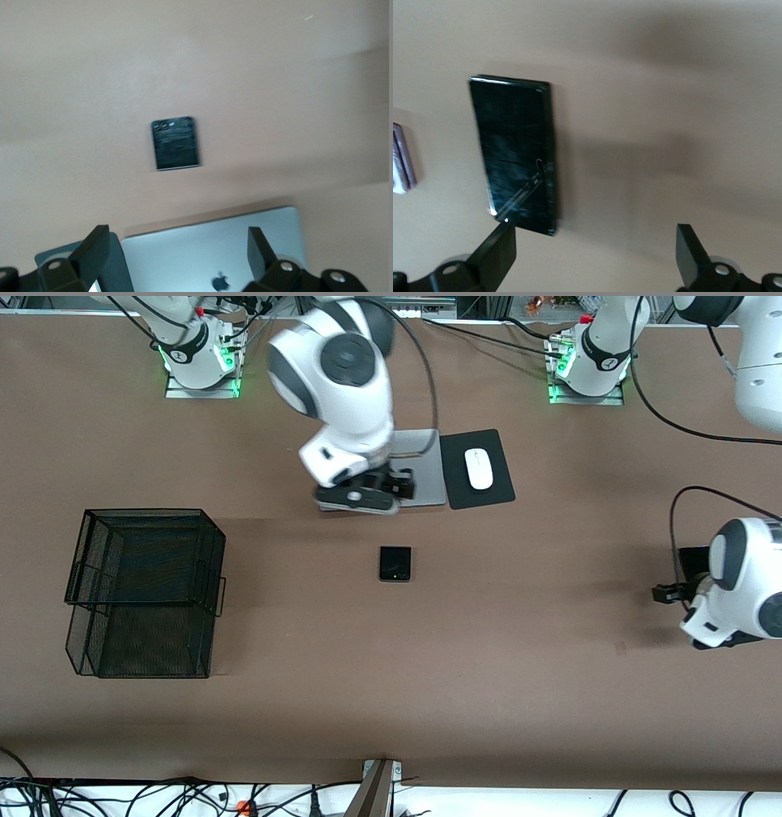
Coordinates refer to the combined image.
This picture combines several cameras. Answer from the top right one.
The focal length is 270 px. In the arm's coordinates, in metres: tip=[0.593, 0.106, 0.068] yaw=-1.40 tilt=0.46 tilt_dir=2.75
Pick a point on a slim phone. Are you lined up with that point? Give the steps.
Slim phone: pixel (517, 152)
Where the gripper would land: (624, 160)
Error right in the picture ≈ -0.096 m
Error up in the picture ≈ -0.002 m
Picture right, in the arm's axes = (cos(yaw), sin(yaw)) = (cos(-1.40), sin(-1.40)) = (0.170, -0.985)
Picture up, in the arm's axes = (-sin(yaw), cos(yaw)) = (0.985, 0.170)
Move = error right × picture right + error up × picture up = -0.096 × (0.170, -0.985) + (-0.002) × (0.985, 0.170) = (-0.018, 0.094) m
Goal = tip + move = (0.593, 0.106) + (-0.018, 0.094) = (0.575, 0.200) m
Length of the move = √((-0.018)² + 0.094²) = 0.096 m
Lined up (within 0.02 m)? 0.096 ≥ 0.02, so no
